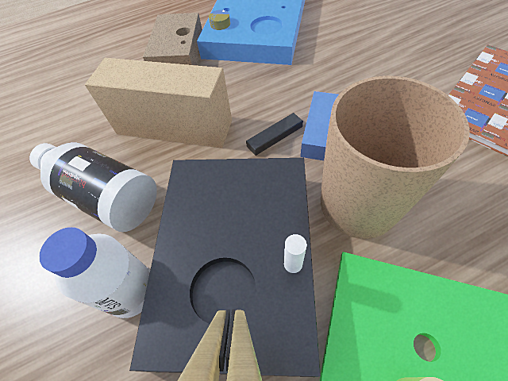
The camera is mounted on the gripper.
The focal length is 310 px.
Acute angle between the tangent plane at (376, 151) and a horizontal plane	86°
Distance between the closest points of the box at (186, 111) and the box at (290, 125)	1.1 inches
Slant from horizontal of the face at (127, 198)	90°
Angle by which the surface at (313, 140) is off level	0°
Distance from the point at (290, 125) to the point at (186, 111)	4.8 inches
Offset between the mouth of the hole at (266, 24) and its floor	0.2 inches
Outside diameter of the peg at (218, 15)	1.2 inches
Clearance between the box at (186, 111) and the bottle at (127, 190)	1.9 inches
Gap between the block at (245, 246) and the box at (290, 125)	1.3 inches
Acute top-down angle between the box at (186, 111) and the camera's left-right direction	12°
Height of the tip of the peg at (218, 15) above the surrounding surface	0.5 inches
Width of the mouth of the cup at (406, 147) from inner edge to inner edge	3.4 inches
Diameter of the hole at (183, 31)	0.8 inches
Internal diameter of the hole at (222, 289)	2.1 inches
